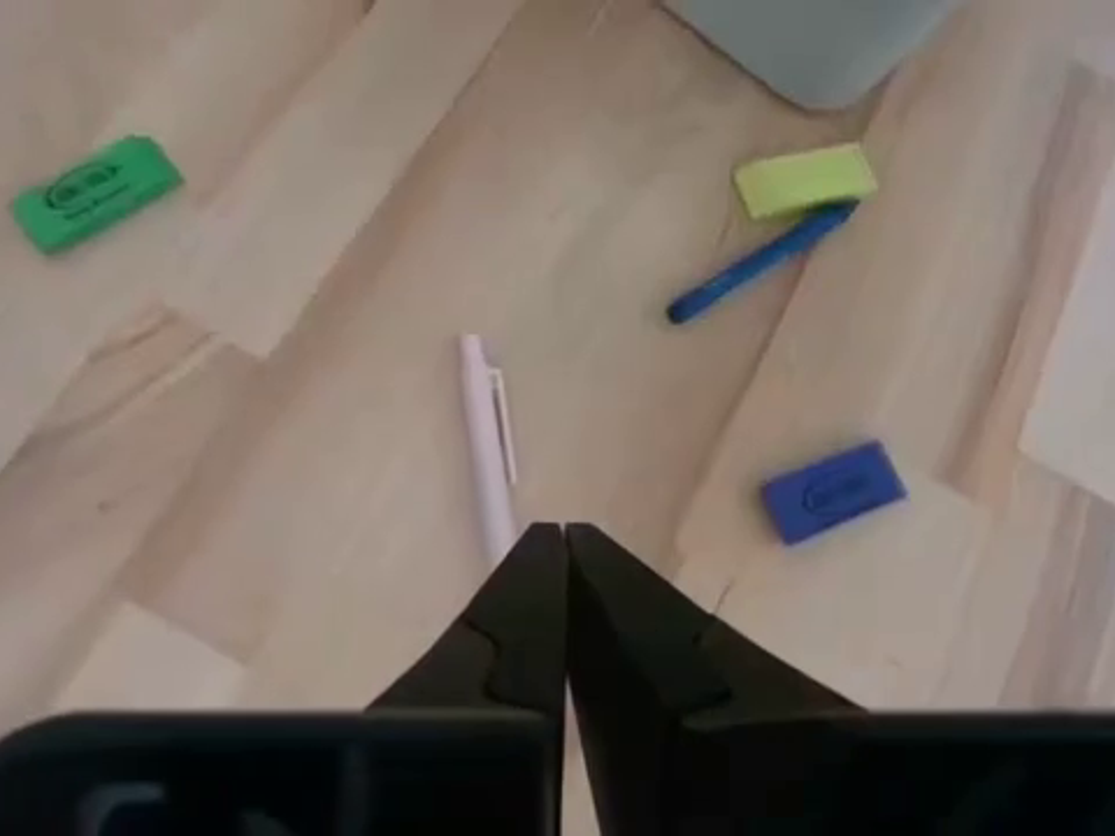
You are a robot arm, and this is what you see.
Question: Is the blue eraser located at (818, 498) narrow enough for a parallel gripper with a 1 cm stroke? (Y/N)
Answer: N

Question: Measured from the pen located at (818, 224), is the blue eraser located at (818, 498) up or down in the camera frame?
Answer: down

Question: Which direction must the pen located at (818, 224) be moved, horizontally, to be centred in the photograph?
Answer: left

